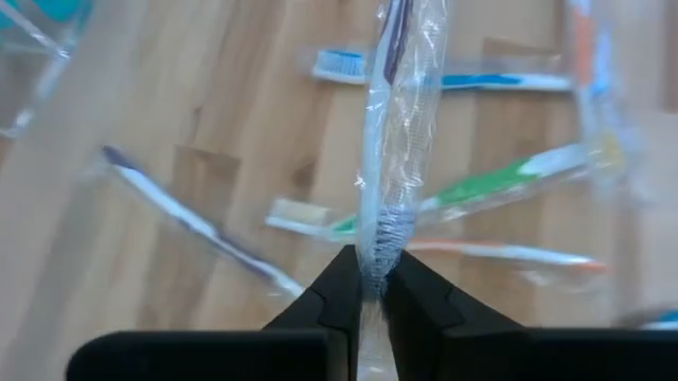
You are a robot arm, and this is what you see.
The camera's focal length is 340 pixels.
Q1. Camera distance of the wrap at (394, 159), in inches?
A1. About 4.1 in.

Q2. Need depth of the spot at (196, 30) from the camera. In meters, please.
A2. About 0.218 m from the camera.

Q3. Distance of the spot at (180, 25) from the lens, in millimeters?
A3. About 218 mm from the camera.

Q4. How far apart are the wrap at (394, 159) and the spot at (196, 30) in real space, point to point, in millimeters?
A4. Roughly 184 mm.

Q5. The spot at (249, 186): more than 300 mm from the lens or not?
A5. No.

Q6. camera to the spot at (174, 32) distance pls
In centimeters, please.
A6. Its depth is about 21.7 cm.

